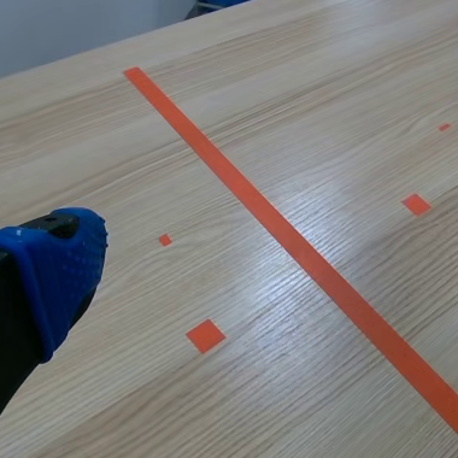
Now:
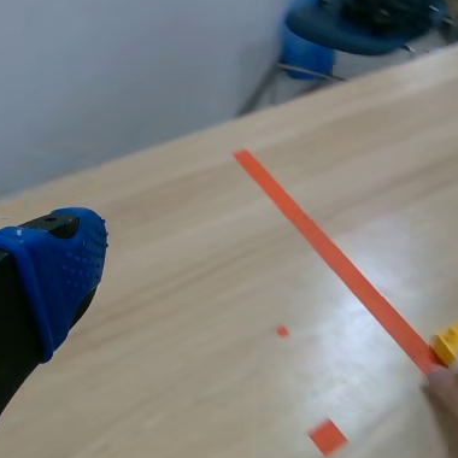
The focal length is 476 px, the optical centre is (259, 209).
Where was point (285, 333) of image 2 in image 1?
[167, 241]
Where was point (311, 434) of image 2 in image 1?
[190, 334]
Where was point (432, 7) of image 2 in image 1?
out of view
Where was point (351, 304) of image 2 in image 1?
[238, 211]
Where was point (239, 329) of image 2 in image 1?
[121, 241]
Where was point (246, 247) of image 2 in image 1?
[132, 162]
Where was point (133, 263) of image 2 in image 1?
[9, 182]
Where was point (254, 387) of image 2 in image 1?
[134, 294]
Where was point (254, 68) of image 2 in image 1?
[173, 6]
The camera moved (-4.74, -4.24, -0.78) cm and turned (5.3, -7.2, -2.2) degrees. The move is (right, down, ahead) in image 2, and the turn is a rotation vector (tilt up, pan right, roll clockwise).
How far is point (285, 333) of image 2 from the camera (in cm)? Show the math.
In image 1: (167, 241)
Lens distortion: small
Corrected for the turn = (167, 241) rotated by (-5.3, 7.2, 2.2) degrees = (225, 282)
Shift in x = 225 - 285 = -60 px
Pixels from centre = 225 - 259 = -34 px
Depth = (focal length * move right - pixels from centre * move ahead) / shift = (476 * (-4.74) - (-34) * (-0.78)) / (-60) = (-2256.24 - 26.52) / (-60) = -2282.76 / (-60) = 38.0 cm
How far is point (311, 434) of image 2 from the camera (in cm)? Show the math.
In image 1: (190, 334)
Lens distortion: small
Corrected for the turn = (190, 334) rotated by (-5.3, 7.2, 2.2) degrees = (244, 379)
Shift in x = 244 - 311 = -67 px
Pixels from centre = 244 - 259 = -15 px
Depth = (focal length * move right - pixels from centre * move ahead) / shift = (476 * (-4.74) - (-15) * (-0.78)) / (-67) = (-2256.24 - 11.7) / (-67) = -2267.94 / (-67) = 33.8 cm
